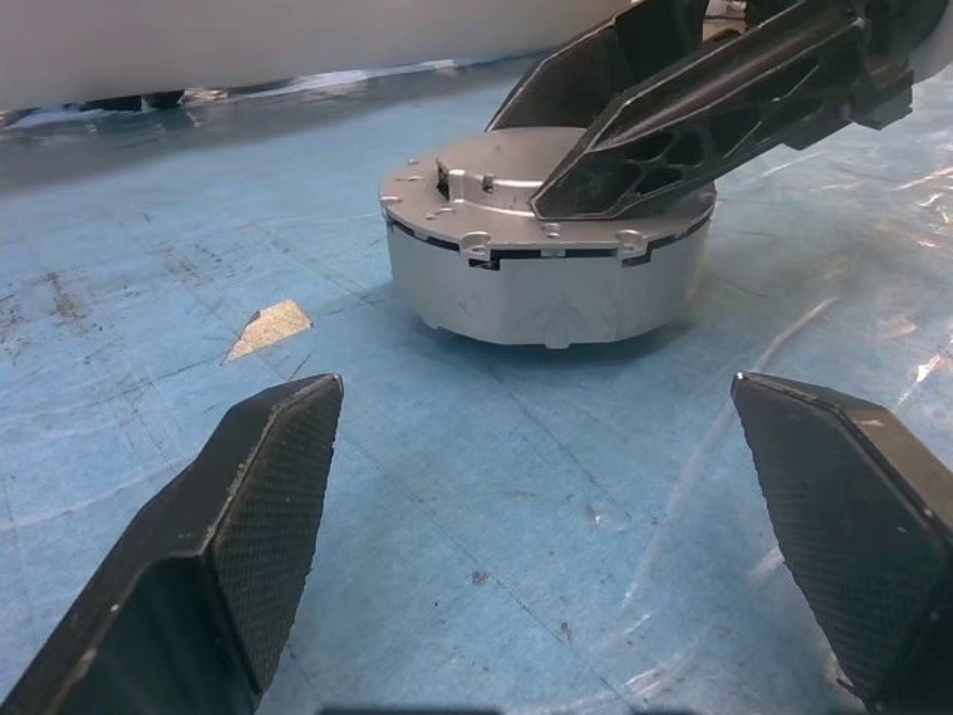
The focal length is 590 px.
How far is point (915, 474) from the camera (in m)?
0.06
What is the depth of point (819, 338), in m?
0.16
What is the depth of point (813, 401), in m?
0.08
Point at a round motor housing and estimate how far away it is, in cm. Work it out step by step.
Pixel: (495, 274)
Edge pixels: (388, 224), (703, 249)
Size in the image = sqrt((703 - 388)^2 + (249 - 224)^2) = 316 px
Physical size: about 7.9 cm
Depth = focal length * physical size / size in the image = 590 * 7.9 / 316 = 14.8 cm
